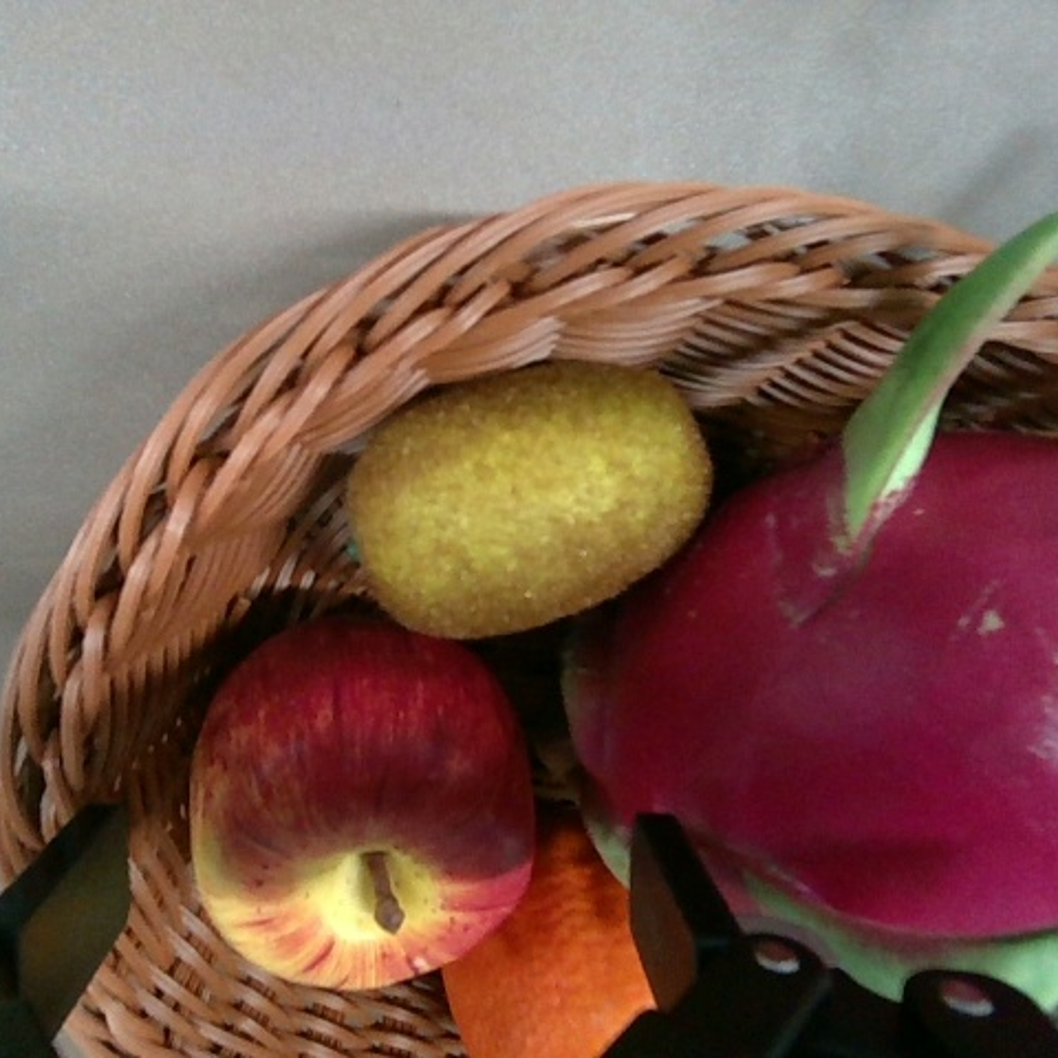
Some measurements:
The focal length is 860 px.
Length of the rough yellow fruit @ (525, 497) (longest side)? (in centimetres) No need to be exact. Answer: 6 cm.
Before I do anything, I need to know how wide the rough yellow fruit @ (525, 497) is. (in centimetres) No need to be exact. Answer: 4 cm.
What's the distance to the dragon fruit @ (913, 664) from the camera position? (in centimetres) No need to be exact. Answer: 12 cm.
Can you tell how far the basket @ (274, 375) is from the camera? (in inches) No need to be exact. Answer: 5 in.
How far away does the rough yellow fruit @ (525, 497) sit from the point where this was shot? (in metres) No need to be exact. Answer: 0.14 m.
